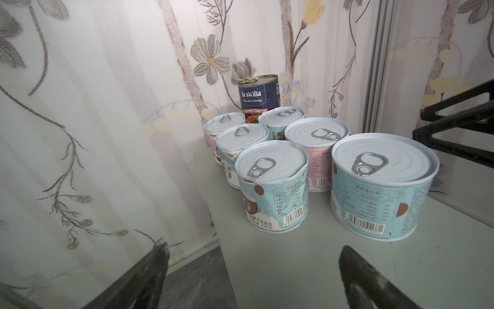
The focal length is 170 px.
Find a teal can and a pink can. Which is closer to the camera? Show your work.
Teal can: at (271, 164), depth ~ 17.0 cm
Pink can: at (316, 133), depth ~ 20.8 cm
Depths: 17.0 < 20.8
Closer to the camera: teal can
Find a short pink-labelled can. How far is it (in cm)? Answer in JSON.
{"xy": [223, 121], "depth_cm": 30.2}
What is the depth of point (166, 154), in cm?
45.6
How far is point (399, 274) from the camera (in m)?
0.128
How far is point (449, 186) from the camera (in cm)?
58.2
